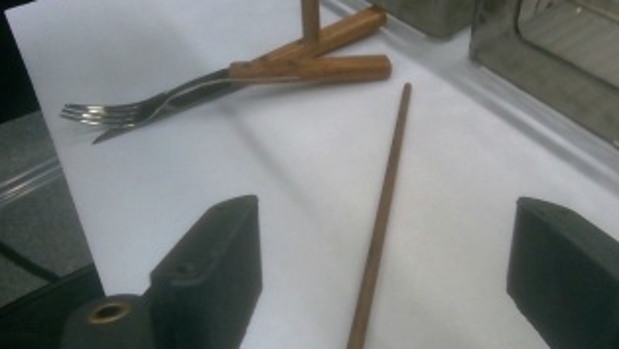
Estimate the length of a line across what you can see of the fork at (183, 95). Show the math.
Real span: about 20.1 cm
Edge pixels: (66, 118), (385, 56)
Span in the image = sqrt((385 - 66)^2 + (118 - 56)^2) = 325 px
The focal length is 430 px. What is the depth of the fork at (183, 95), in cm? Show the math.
Depth = focal length * real span / span in the image = 430 * 20.1 / 325 = 26.6 cm
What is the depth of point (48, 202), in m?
1.135
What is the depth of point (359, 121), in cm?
25.0
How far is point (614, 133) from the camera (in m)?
0.212
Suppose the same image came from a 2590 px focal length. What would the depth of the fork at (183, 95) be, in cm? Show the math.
Depth = focal length * real span / span in the image = 2590 * 20.1 / 325 = 160.2 cm
